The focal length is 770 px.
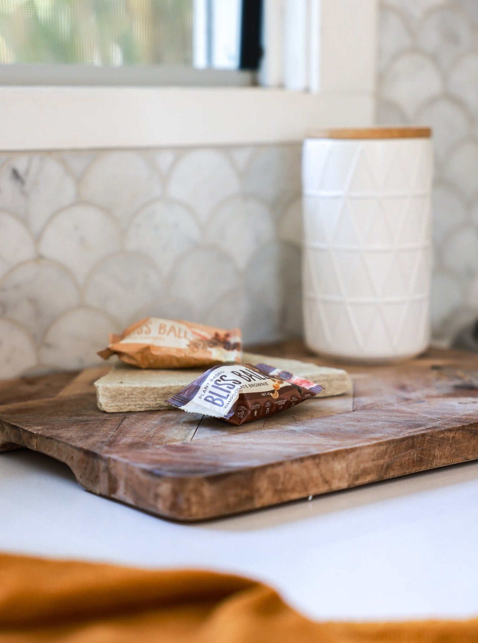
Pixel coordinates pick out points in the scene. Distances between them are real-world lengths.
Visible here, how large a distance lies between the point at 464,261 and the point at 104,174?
0.62 meters

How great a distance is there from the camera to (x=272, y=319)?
109 centimetres

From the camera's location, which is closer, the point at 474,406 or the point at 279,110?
the point at 474,406

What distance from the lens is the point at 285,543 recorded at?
0.55 metres

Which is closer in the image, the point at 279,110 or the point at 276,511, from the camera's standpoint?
the point at 276,511

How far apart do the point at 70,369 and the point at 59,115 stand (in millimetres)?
298

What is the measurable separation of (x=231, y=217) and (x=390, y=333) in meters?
0.26

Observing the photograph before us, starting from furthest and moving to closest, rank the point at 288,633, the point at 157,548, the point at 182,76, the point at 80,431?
the point at 182,76
the point at 80,431
the point at 157,548
the point at 288,633

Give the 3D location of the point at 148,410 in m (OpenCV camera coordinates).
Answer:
(-0.09, 0.09, 0.74)

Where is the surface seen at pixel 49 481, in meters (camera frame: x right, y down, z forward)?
(-0.17, 0.14, 0.68)

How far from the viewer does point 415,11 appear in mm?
1128

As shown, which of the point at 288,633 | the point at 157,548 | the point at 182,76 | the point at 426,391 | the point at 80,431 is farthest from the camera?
the point at 182,76

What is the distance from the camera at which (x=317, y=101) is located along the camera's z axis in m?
1.06

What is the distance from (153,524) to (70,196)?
0.46m

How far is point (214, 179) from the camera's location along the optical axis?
1.00 metres

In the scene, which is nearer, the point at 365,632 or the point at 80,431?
the point at 365,632

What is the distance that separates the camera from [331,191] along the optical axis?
3.04 ft

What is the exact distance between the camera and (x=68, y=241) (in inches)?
35.9

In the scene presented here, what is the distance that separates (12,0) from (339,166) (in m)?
0.42

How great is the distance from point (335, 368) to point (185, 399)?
27 cm

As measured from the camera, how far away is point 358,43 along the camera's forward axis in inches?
42.3

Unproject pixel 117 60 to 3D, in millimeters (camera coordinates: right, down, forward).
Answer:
(-152, -326, 968)

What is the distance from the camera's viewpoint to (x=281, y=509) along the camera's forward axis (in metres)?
0.61
